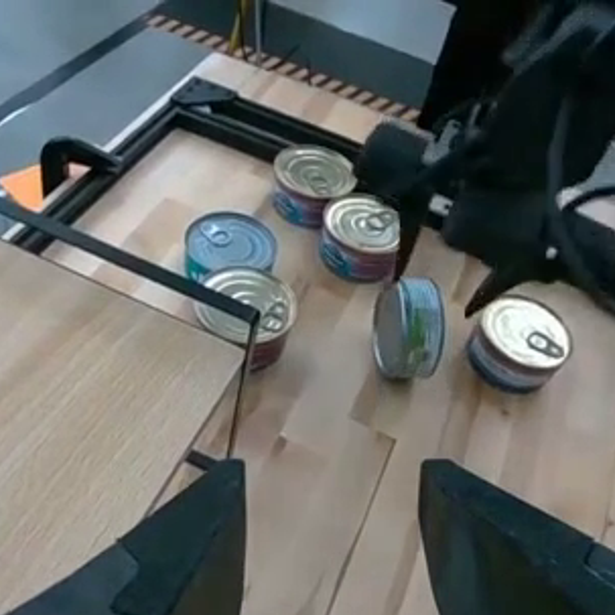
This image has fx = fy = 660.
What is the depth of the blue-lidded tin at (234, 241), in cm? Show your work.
Physical size ≈ 8.4 cm
Edges: (185, 248), (274, 237)
Apparent size = √((274 − 185)² + (248 − 237)²) = 90 px
Distance from the camera = focal length × physical size ÷ apparent size = 660 × 8.4 ÷ 90 = 61.6 cm
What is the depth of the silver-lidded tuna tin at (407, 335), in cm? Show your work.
Physical size ≈ 8.2 cm
Edges: (407, 279), (407, 378)
Apparent size = 378 − 279 = 99 px
Distance from the camera = focal length × physical size ÷ apparent size = 660 × 8.2 ÷ 99 = 54.7 cm
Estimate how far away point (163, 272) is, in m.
0.37
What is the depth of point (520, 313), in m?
0.59
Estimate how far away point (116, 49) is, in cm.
245.3
